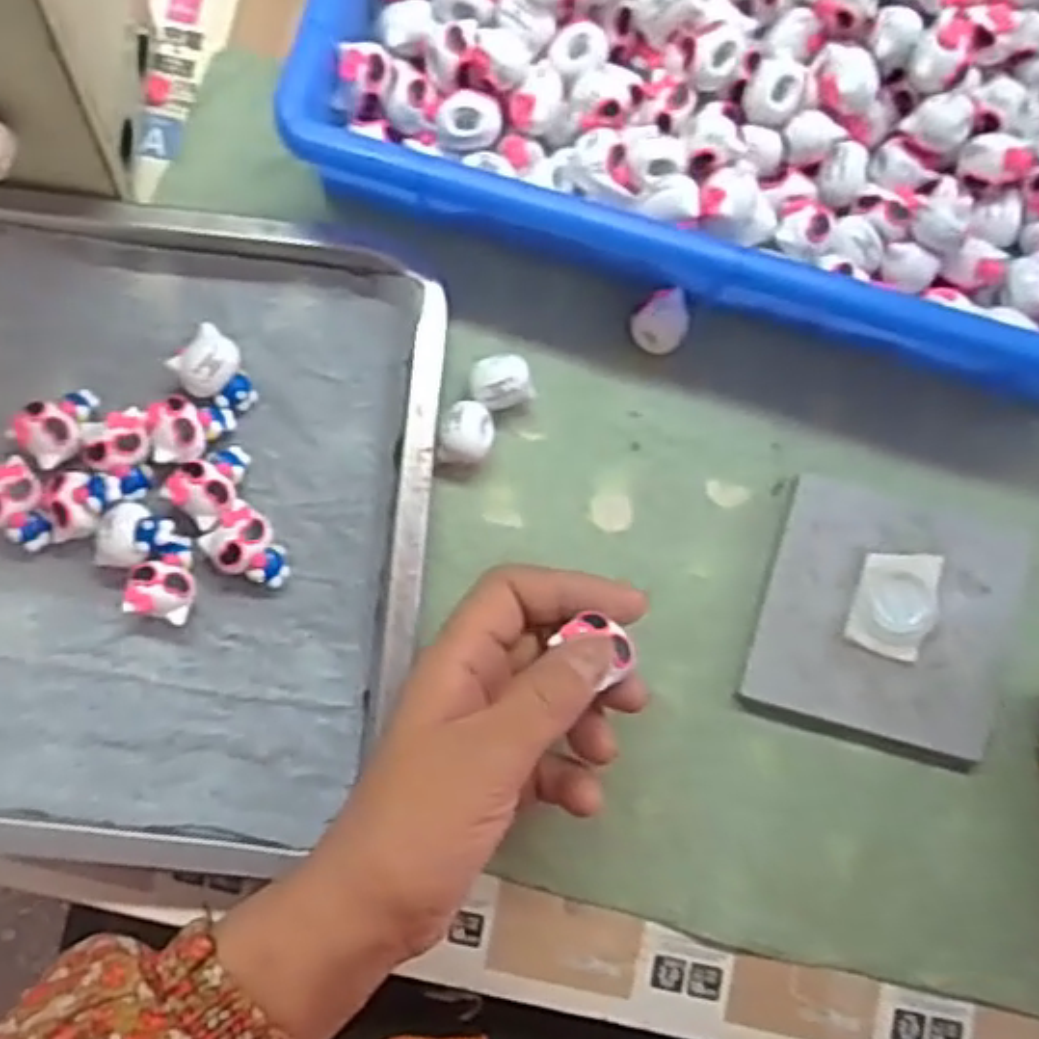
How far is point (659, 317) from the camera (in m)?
0.439
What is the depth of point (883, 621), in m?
0.424
